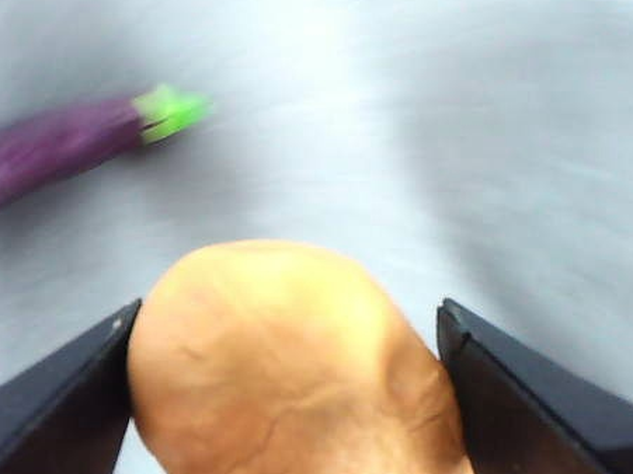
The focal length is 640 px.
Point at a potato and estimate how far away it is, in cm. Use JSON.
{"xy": [295, 405], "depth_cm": 10.3}
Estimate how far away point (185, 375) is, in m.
0.106
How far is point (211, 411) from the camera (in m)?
0.104
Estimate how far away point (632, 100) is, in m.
0.424
